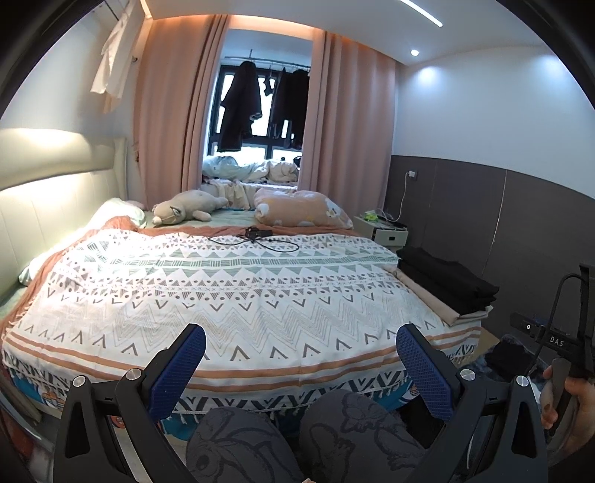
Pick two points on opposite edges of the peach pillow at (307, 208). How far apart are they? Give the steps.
Real span ≈ 61.8 cm
Opposite edges: (255, 206), (344, 211)
Span in pixels = √((344 - 255)² + (211 - 206)²) = 89 px
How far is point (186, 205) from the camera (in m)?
1.38
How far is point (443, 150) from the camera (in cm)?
155.4
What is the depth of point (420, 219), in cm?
189.5
